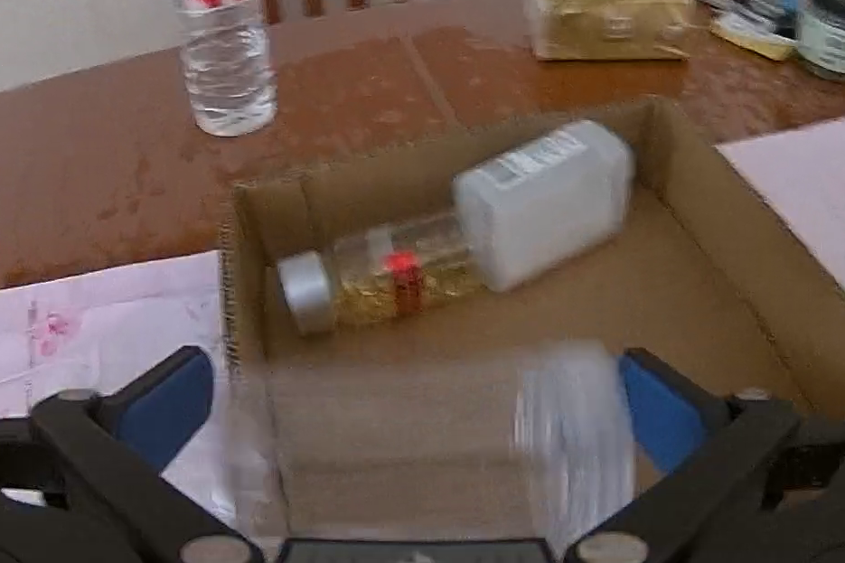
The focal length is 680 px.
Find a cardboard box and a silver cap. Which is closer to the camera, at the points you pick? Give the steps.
Cardboard box: at (705, 280), depth ≈ 33.7 cm
Silver cap: at (304, 272), depth ≈ 30.4 cm
Depths: 30.4 < 33.7
Closer: silver cap
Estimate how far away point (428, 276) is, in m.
0.32
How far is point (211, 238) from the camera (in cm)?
40.6
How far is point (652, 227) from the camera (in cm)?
37.3
